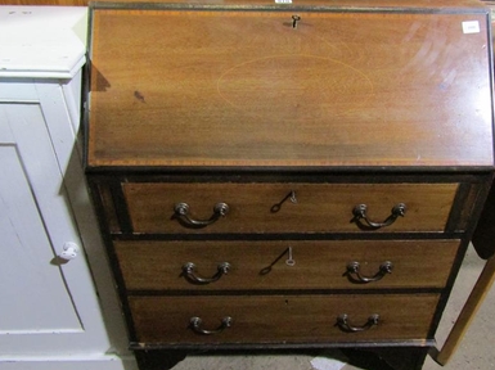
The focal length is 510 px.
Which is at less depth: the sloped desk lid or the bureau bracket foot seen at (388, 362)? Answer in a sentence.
In the comparison between the sloped desk lid and the bureau bracket foot seen at (388, 362), the closer to the camera is the sloped desk lid.
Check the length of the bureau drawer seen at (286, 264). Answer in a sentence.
The longest side of the bureau drawer seen at (286, 264) is approximately 688 mm.
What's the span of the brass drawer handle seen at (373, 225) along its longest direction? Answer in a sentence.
The overall length of the brass drawer handle seen at (373, 225) works out to 101 mm.
